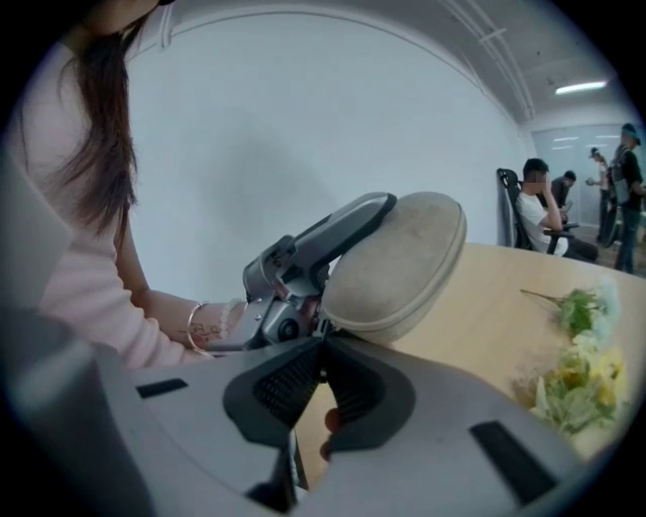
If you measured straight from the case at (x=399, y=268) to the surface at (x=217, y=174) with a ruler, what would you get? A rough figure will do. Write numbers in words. Forty-seven centimetres.
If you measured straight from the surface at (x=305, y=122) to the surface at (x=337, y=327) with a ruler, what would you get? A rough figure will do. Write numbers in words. Fifty-two centimetres.
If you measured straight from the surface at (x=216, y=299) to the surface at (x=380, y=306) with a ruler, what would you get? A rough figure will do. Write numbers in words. Forty-six centimetres.
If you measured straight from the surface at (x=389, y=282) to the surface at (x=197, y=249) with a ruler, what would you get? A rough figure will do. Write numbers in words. Forty-seven centimetres.
